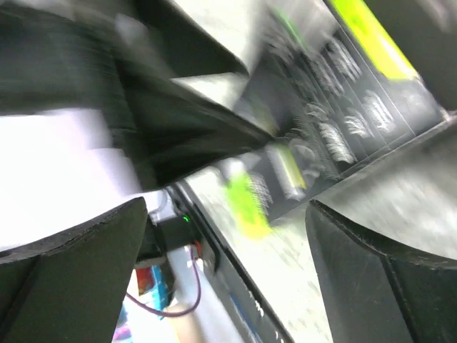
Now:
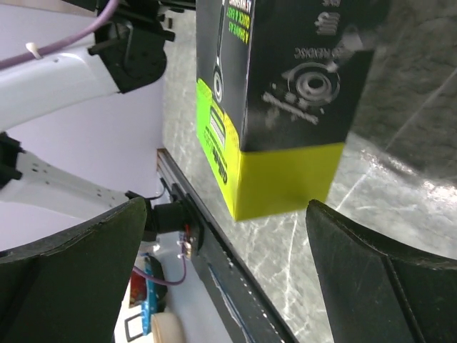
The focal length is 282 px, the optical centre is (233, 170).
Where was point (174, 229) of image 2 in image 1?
[183, 244]
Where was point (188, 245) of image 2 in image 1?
[201, 262]
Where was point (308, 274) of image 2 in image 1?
out of view
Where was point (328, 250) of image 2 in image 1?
on the gripper
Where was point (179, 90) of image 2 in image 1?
hidden
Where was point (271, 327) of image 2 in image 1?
out of view
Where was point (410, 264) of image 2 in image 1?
on the gripper
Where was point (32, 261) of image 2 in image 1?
on the gripper
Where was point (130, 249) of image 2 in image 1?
on the gripper
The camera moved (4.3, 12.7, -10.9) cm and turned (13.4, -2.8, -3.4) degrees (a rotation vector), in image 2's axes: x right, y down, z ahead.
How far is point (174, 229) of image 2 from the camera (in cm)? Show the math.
Same point in image 1: (183, 244)
Lens distortion: small
With the camera's turn undone = (183, 244) rotated by (-13.4, 2.8, 3.4) degrees = (186, 316)
Parallax in y = 316 - 229 = 87 px
Pixels from centre = 316 - 170 = 146 px
Depth = (focal length × move down - pixels from centre × move ahead) / parallax = (282 × 12.7 - 146 × (-10.9)) / 87 = (3581.4 - (-1591.4)) / 87 = 5172.8 / 87 = 59.5 cm
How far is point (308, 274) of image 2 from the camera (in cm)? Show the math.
Same point in image 1: out of view, so can't triangulate
Estimated depth ≈ 26.8 cm
